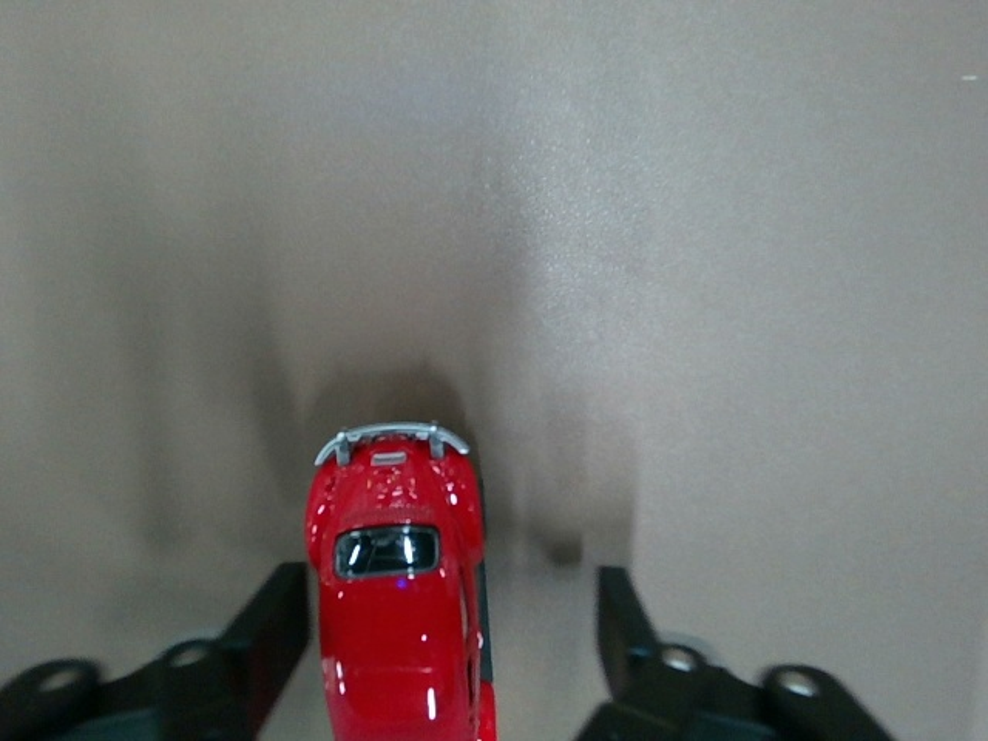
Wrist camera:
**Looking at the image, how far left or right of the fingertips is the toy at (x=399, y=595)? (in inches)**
The lateral offset of the toy at (x=399, y=595) from the gripper fingertips is 0.4in to the left.

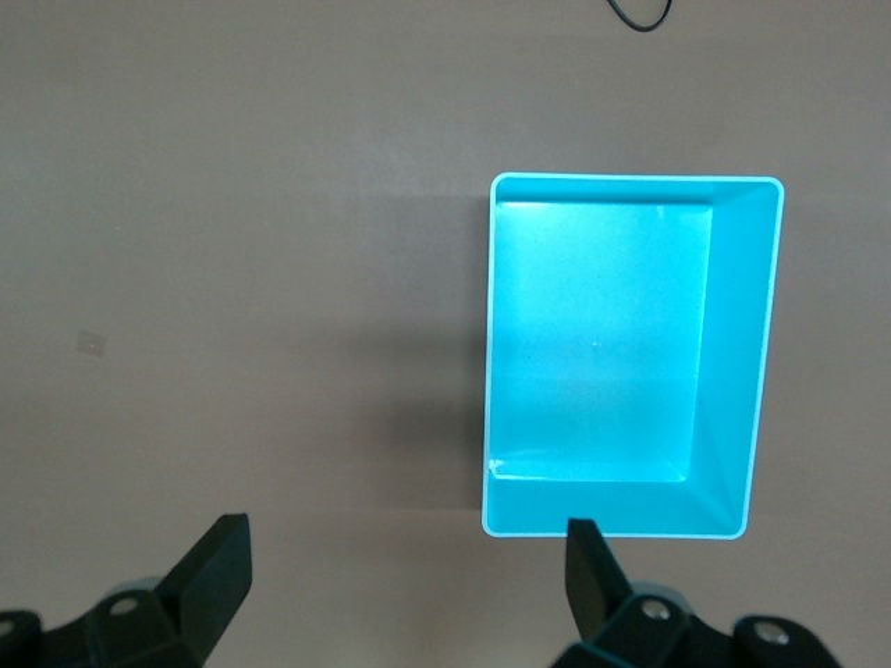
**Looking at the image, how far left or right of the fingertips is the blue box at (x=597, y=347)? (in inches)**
The lateral offset of the blue box at (x=597, y=347) from the gripper fingertips is 6.7in to the right.

